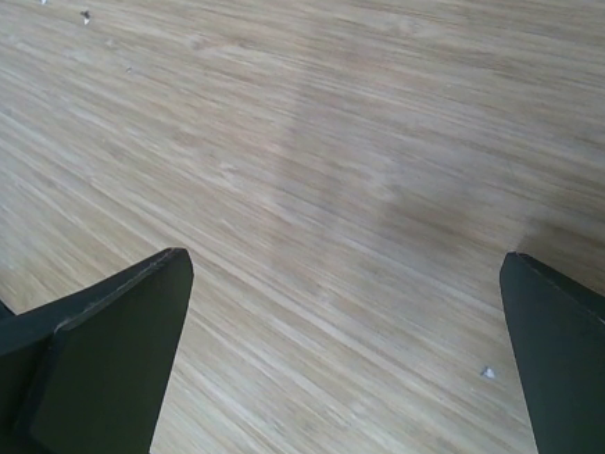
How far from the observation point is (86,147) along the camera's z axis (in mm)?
297

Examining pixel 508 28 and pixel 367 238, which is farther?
pixel 367 238

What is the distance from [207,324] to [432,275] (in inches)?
4.68

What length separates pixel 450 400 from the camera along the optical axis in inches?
6.65

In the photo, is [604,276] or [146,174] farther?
[146,174]

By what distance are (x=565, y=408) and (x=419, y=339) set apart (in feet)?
0.230

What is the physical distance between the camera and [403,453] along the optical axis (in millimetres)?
185

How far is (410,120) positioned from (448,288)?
0.052 metres

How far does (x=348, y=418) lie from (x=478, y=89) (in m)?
0.124

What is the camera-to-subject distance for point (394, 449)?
0.187 meters

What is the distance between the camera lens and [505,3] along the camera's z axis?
0.450 ft

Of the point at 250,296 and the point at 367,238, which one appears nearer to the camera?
the point at 367,238

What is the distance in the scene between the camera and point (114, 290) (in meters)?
0.115

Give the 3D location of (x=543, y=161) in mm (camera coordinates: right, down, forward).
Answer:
(63, -17, 138)

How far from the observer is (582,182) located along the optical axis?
13.2cm

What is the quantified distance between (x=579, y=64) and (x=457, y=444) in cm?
11.9

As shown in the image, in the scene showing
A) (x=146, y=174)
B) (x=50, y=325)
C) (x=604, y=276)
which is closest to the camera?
(x=50, y=325)

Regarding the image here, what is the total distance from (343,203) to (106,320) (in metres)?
0.098

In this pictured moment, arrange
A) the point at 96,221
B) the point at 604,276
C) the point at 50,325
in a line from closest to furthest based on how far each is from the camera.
the point at 50,325 → the point at 604,276 → the point at 96,221

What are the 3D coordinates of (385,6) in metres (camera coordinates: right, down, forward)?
(0.025, -0.068, 0.162)

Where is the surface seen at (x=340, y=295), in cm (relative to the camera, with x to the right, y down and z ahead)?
(1.4, 2.4, 19.3)

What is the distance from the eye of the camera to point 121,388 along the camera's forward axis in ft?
0.371

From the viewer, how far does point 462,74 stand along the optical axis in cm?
14.9
